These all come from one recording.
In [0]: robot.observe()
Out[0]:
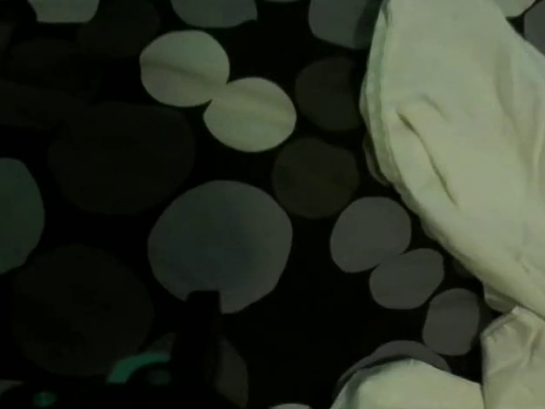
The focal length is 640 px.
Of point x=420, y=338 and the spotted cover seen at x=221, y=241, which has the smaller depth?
the spotted cover seen at x=221, y=241
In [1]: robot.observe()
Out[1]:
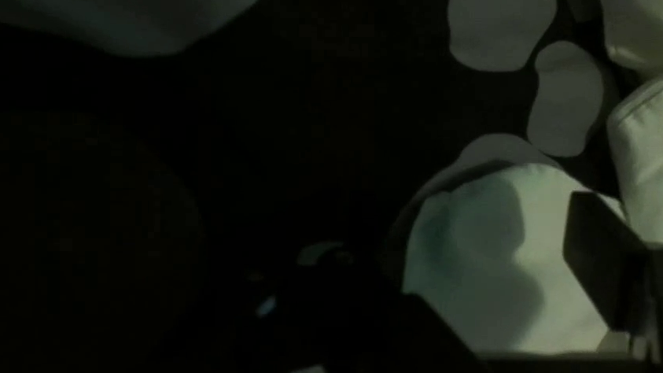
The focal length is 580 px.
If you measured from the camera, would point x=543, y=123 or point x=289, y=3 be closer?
point x=289, y=3
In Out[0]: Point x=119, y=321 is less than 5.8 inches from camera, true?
nope
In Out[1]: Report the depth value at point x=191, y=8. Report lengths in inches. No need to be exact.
roughly 5 inches
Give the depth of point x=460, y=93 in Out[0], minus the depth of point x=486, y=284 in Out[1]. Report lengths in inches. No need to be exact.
9 inches
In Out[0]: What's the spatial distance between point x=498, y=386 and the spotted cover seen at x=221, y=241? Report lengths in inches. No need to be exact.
roughly 8 inches
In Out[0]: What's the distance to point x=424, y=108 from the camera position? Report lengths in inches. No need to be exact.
roughly 16 inches
